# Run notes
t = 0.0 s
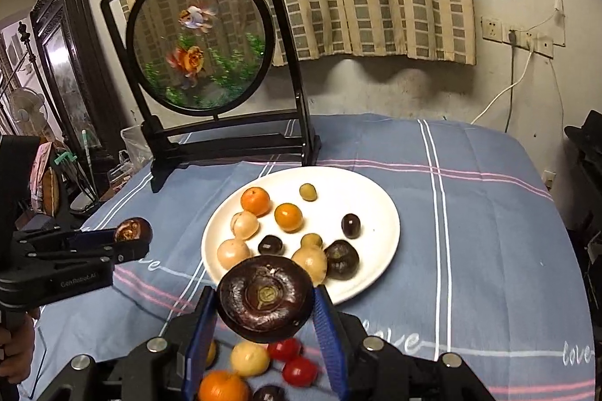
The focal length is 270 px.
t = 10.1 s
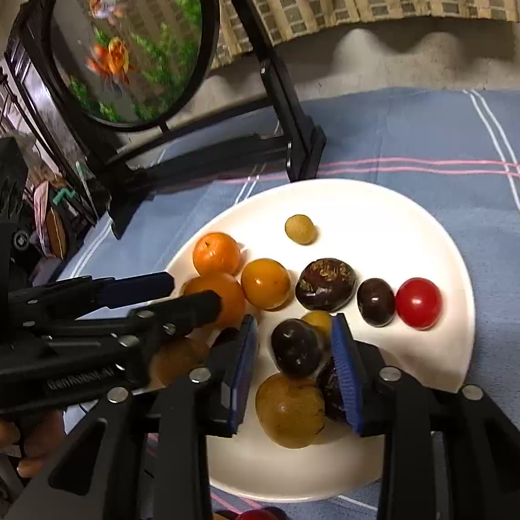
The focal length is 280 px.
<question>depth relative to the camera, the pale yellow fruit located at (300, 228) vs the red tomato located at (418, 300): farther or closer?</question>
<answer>Farther</answer>
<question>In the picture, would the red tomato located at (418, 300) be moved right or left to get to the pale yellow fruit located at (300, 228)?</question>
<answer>Left</answer>
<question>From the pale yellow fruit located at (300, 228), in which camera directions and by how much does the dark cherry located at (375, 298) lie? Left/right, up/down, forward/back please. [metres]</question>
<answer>Right by 0.046 meters, then down by 0.048 meters, then back by 0.069 meters</answer>
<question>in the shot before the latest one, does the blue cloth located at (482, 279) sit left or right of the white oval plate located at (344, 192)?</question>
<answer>Right</answer>
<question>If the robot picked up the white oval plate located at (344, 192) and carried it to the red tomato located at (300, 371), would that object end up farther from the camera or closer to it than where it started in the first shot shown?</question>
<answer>Closer</answer>
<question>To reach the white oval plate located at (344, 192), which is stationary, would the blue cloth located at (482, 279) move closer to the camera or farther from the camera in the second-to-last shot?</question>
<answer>Farther</answer>
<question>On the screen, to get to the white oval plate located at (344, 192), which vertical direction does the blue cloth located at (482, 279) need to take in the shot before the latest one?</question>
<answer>Up</answer>
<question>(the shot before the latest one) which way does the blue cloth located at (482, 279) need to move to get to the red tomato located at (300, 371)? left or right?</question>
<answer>Left</answer>
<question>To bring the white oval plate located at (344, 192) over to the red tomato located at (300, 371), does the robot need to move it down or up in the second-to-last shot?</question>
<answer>Down</answer>
